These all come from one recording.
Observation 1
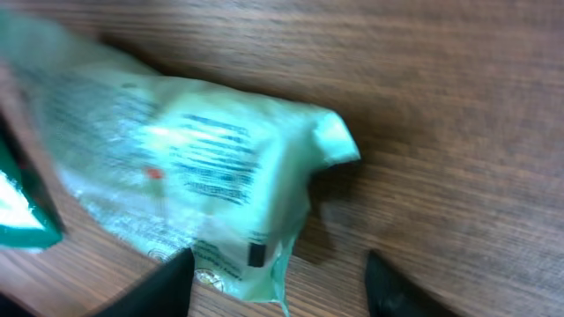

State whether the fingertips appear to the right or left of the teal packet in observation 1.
right
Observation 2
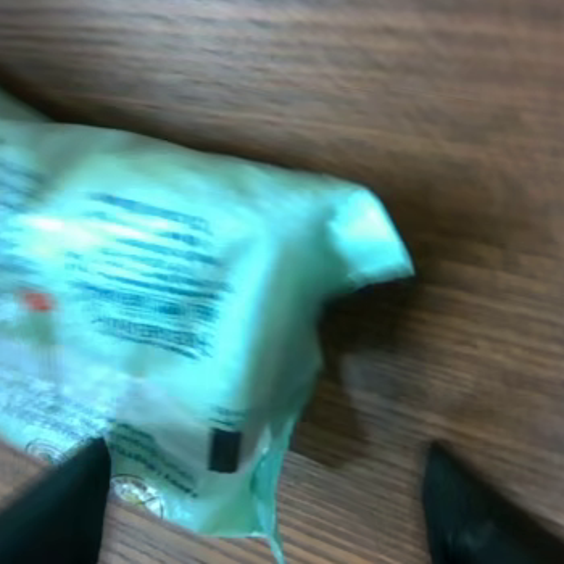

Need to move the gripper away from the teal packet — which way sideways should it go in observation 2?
right
